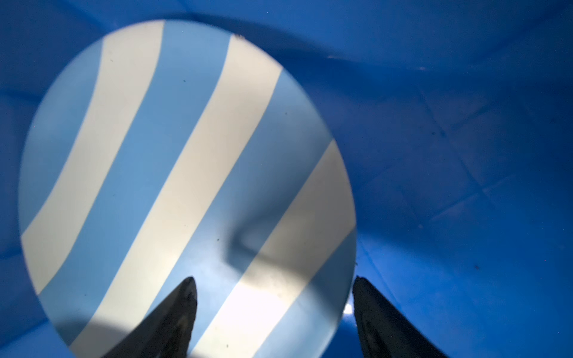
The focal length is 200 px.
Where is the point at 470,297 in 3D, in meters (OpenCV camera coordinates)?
(0.113, 0.067, 0.116)

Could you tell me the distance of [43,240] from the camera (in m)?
0.13

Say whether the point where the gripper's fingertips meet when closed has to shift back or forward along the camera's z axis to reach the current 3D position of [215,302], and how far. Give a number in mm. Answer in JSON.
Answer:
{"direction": "forward", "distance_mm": 18}

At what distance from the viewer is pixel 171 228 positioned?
0.375ft

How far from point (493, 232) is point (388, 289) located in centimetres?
6.4

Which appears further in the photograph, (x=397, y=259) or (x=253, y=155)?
(x=397, y=259)

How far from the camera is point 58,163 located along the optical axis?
0.401ft

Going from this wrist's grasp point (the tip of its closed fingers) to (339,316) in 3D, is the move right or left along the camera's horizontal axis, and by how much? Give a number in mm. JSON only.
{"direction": "right", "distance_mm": 31}

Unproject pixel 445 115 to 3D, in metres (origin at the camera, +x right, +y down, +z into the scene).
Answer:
(0.096, -0.031, 0.113)

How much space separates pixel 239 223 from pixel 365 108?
98mm

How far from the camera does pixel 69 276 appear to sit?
0.13 meters

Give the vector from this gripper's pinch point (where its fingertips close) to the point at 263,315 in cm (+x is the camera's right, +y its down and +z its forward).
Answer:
(-0.6, 2.0, 1.3)

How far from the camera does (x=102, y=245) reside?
12.3 centimetres

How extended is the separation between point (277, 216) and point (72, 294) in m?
0.14

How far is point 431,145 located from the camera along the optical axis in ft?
0.38

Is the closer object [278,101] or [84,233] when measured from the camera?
[278,101]

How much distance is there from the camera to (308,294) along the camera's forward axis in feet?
0.32

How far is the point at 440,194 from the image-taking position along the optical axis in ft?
0.38

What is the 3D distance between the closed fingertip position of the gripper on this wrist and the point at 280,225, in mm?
28

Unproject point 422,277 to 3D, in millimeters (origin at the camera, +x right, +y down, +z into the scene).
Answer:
(89, 58, 121)

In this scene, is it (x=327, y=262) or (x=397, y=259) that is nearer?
(x=327, y=262)

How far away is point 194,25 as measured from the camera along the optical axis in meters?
0.10

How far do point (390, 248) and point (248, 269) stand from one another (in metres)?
0.09

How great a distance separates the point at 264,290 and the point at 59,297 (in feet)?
0.44

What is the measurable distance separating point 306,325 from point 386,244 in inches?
2.62
